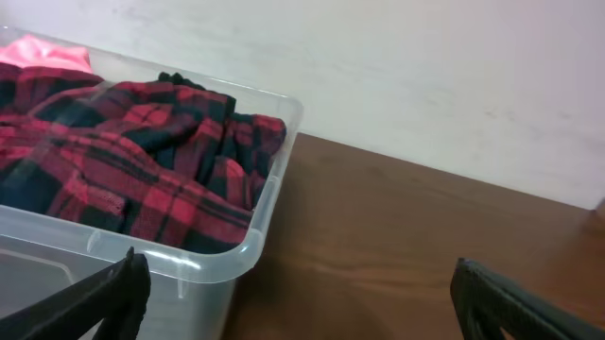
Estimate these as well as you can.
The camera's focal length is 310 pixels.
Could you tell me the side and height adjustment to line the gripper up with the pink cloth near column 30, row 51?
286 mm to the left, then 51 mm up
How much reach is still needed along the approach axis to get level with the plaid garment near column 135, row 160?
97 mm
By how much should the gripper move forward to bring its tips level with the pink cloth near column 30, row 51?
269 mm
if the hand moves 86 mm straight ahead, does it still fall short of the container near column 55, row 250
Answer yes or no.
no
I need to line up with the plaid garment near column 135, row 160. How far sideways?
99 mm to the left
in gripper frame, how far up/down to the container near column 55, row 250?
27 mm down
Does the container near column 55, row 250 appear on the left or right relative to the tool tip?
left
